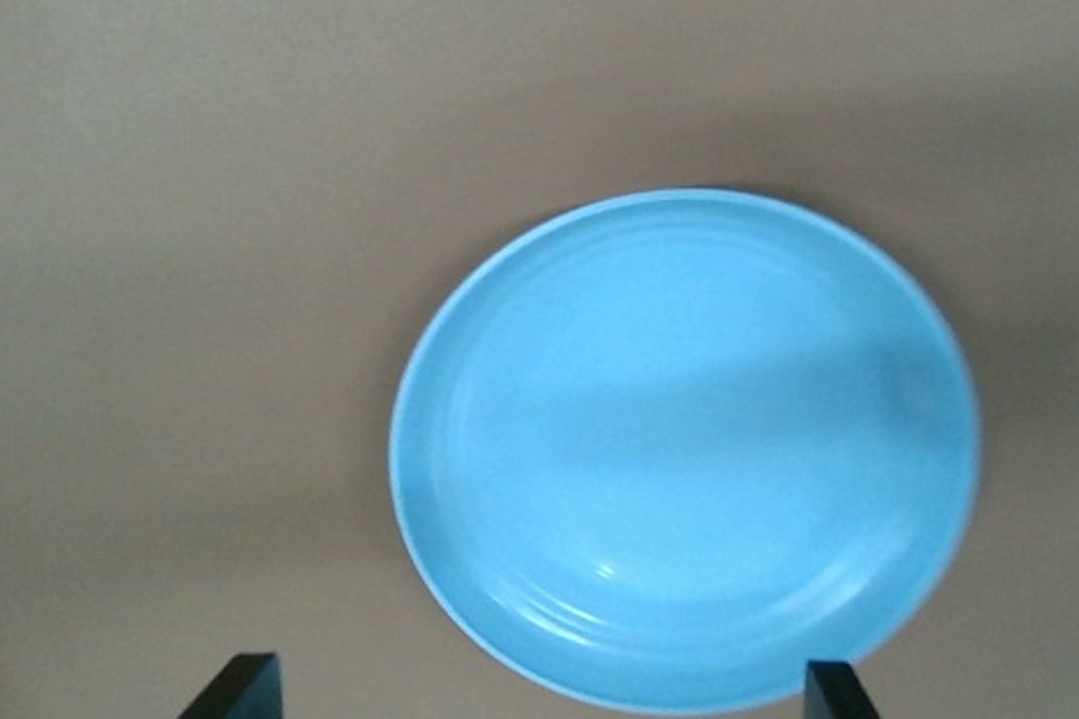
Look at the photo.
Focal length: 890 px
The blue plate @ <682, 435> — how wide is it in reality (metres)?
0.199 metres.
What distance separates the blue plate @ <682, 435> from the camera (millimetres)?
318 millimetres.
